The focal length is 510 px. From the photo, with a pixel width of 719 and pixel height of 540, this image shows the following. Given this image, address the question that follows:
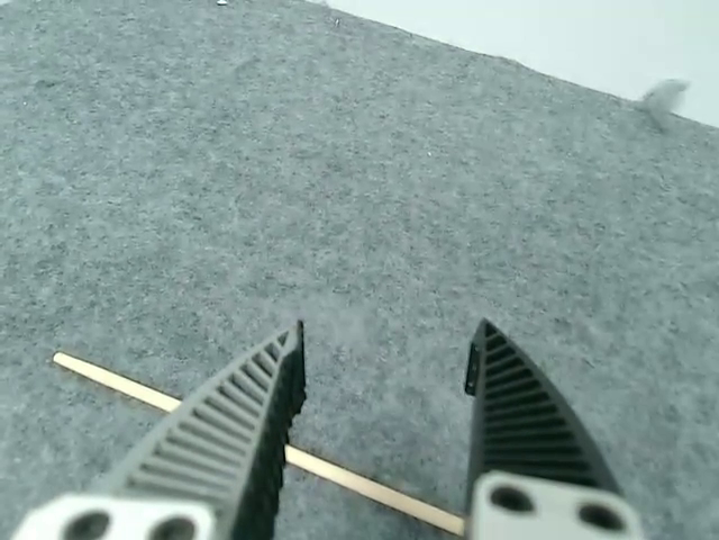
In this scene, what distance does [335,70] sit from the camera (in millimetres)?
330

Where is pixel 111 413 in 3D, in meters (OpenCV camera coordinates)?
(-0.087, 0.054, 0.187)

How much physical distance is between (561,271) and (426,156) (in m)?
0.099

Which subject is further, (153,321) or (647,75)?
(647,75)

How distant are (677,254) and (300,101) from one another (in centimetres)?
22.6

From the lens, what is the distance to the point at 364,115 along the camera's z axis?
1.011ft

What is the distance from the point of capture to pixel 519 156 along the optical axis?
307mm

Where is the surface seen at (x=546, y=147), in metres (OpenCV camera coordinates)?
(0.121, -0.071, 0.315)

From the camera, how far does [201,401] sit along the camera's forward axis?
0.097m

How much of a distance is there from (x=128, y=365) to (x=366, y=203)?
13.9 cm

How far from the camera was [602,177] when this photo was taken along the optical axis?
1.004ft

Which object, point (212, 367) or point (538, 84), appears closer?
point (212, 367)

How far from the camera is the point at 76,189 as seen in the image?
24.5 centimetres

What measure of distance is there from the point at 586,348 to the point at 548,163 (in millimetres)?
129

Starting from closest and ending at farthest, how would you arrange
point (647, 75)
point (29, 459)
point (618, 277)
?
point (29, 459) < point (618, 277) < point (647, 75)

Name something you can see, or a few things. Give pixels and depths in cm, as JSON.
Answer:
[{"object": "stick", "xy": [338, 476], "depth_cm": 18.3}]

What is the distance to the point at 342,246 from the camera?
0.250 m

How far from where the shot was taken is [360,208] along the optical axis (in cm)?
26.7
